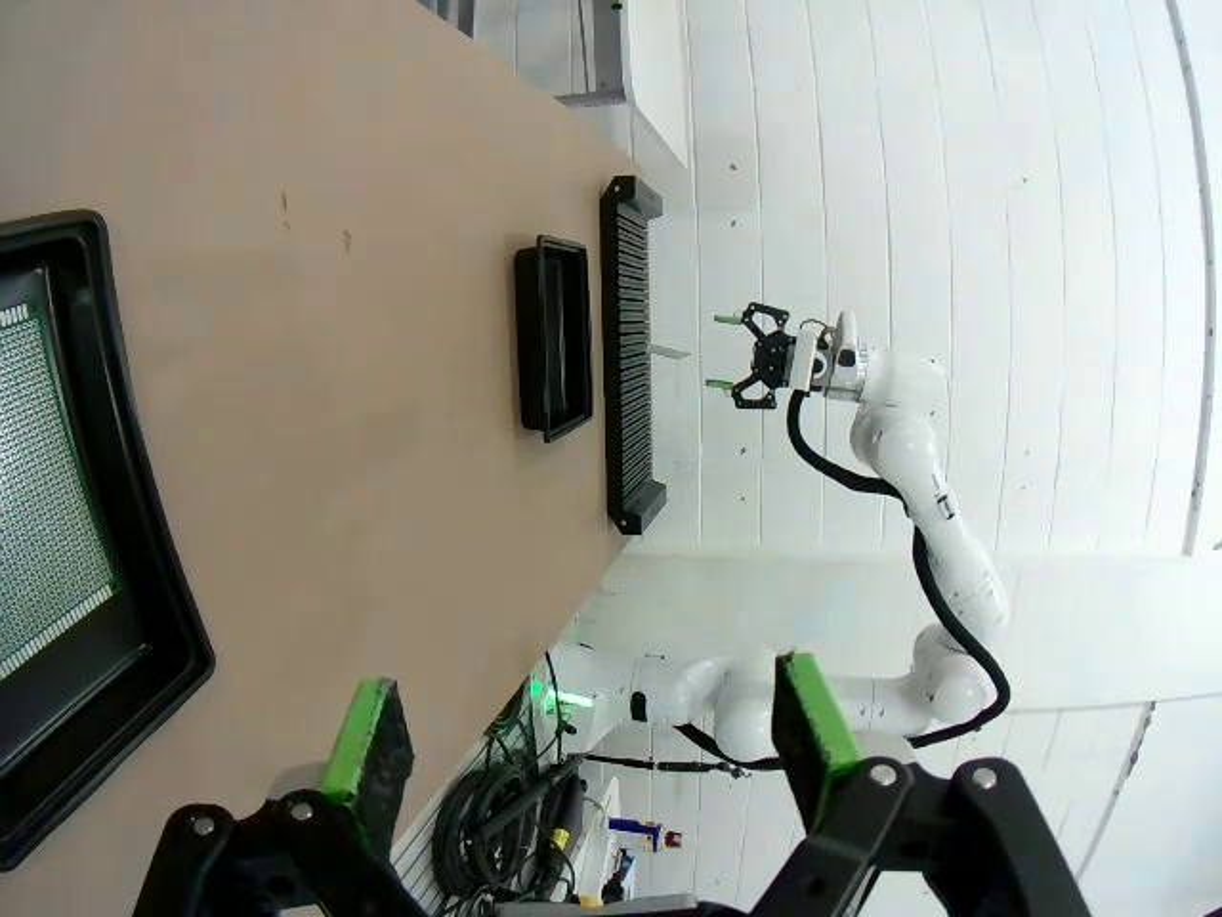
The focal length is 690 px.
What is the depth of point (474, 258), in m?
0.52
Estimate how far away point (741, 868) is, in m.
2.40
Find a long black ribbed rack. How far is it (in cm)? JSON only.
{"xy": [631, 201], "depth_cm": 84.7}
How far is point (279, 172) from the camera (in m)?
0.30
